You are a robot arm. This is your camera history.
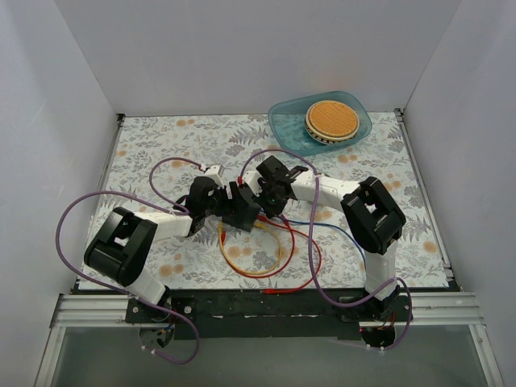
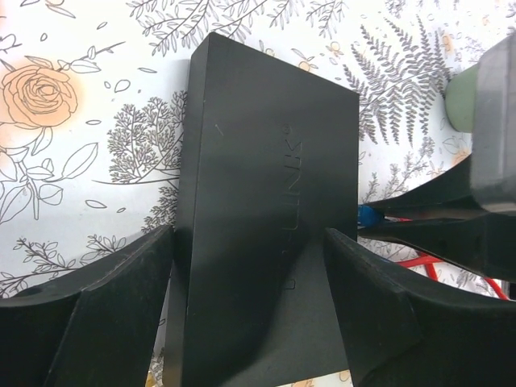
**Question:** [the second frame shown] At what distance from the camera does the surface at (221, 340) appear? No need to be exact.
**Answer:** 5 inches

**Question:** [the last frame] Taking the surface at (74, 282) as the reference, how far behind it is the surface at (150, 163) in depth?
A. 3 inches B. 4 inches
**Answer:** A

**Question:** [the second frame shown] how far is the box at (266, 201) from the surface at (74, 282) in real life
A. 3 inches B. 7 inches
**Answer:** A

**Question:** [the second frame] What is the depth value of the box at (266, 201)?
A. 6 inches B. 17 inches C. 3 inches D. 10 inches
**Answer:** A

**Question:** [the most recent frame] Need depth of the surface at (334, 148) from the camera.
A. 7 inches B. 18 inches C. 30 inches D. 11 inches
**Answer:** A

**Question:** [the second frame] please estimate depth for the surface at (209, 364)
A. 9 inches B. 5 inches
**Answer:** B

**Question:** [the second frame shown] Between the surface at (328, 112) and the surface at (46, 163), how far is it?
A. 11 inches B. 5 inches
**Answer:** B

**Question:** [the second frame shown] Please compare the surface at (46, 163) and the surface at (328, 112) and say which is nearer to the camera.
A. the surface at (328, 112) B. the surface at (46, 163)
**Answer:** B

